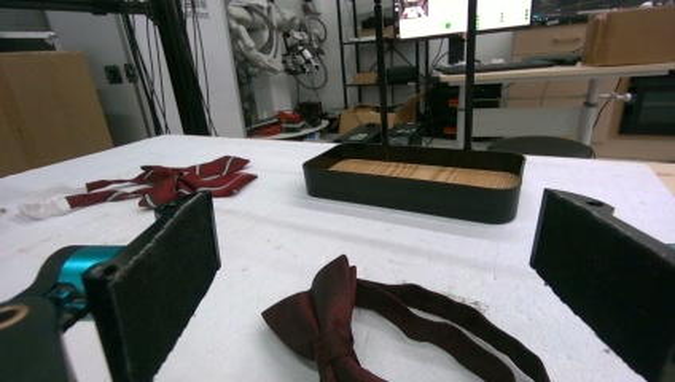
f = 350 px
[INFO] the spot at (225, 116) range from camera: 248.5 cm
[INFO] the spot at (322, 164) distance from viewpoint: 38.1 cm
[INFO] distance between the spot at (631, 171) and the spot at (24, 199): 67.3 cm
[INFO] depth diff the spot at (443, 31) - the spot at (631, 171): 128.4 cm
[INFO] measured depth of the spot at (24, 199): 41.6 cm
